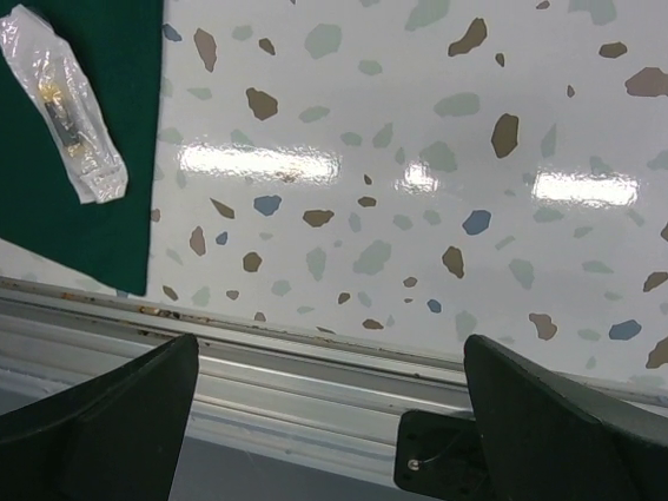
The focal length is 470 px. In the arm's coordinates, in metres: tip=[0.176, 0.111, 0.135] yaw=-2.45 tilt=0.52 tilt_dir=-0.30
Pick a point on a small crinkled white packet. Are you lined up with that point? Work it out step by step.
Small crinkled white packet: at (40, 59)
Where the gripper would land: (400, 227)
Gap right in the picture ≈ -0.214 m
Gap up in the picture ≈ 0.086 m
Picture right, in the arm's axes = (cos(yaw), sin(yaw)) = (cos(-2.45), sin(-2.45)) = (-0.770, -0.638)
Picture up, in the arm's axes = (-sin(yaw), cos(yaw)) = (0.638, -0.770)
Move = gap right * picture right + gap up * picture up = -0.214 * (-0.770, -0.638) + 0.086 * (0.638, -0.770) = (0.220, 0.070) m
Goal = tip + move = (0.176, 0.111) + (0.220, 0.070) = (0.396, 0.181) m
Length of the move = sqrt(0.220^2 + 0.070^2) = 0.231 m
Lined up (within 0.02 m)? 0.231 >= 0.02, so no
